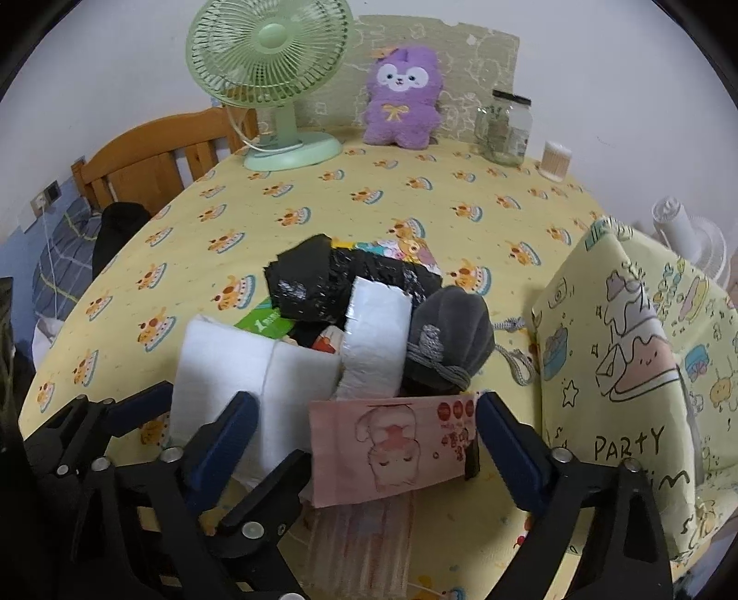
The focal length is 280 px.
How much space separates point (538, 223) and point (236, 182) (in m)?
0.414

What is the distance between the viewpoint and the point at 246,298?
204mm

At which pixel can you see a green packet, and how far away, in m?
(264, 321), 0.159 m

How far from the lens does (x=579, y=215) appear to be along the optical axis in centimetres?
31.4

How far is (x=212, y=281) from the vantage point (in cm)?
21.7

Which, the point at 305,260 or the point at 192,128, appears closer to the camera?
the point at 305,260

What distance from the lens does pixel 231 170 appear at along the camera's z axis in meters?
0.394

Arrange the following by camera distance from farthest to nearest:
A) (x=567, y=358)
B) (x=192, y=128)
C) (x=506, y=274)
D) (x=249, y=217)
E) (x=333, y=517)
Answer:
(x=192, y=128)
(x=249, y=217)
(x=506, y=274)
(x=567, y=358)
(x=333, y=517)

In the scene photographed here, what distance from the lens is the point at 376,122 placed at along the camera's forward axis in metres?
0.416

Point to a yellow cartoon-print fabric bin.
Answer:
(637, 370)

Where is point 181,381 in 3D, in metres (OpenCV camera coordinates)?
(-0.093, 0.032, 0.118)

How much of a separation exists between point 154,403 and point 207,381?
5.4cm

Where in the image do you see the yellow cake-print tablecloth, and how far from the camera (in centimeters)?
(416, 194), 31.2 centimeters

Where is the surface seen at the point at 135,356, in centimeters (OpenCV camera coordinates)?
(-18.0, 3.1, 16.6)

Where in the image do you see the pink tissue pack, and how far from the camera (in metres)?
(391, 444), 0.098 metres

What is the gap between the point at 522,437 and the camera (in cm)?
7.3

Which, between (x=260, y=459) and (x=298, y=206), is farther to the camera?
(x=298, y=206)

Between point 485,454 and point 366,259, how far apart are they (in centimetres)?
12.6

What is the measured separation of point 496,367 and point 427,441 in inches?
3.38

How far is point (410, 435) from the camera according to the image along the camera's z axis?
0.338ft

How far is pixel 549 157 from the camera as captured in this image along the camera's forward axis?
1.248 feet

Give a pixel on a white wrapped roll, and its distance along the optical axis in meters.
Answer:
(376,341), 0.120 meters
